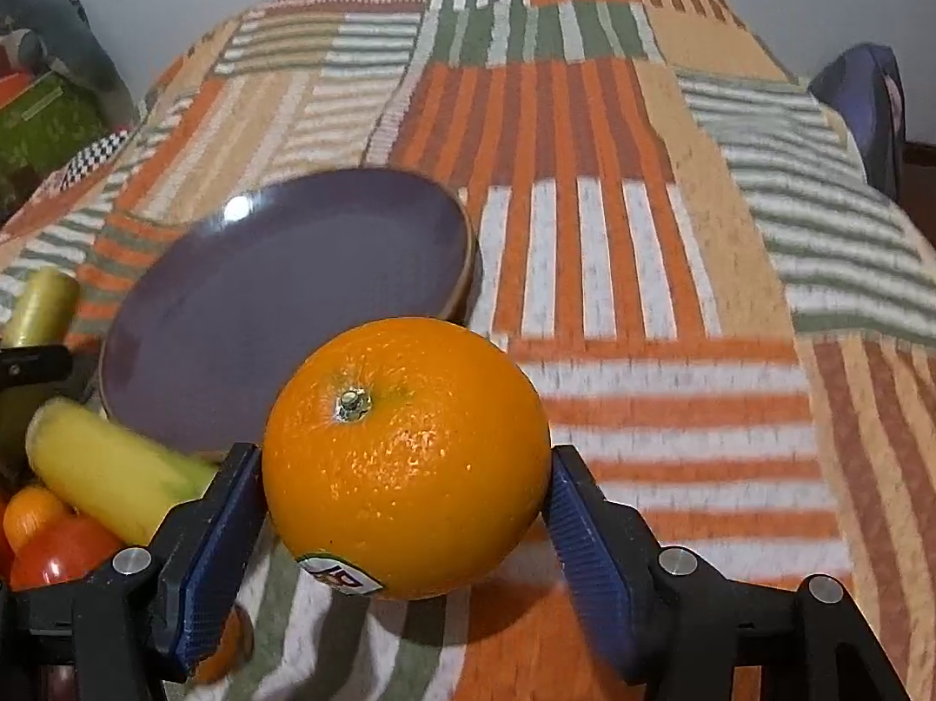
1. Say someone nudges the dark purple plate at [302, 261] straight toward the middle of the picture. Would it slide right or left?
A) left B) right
B) right
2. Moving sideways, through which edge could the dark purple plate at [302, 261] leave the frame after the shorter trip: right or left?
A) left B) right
A) left
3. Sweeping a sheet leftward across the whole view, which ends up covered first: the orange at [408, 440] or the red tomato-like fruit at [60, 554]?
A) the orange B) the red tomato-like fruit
A) the orange
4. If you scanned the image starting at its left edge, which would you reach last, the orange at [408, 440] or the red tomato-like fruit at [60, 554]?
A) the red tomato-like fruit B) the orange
B) the orange
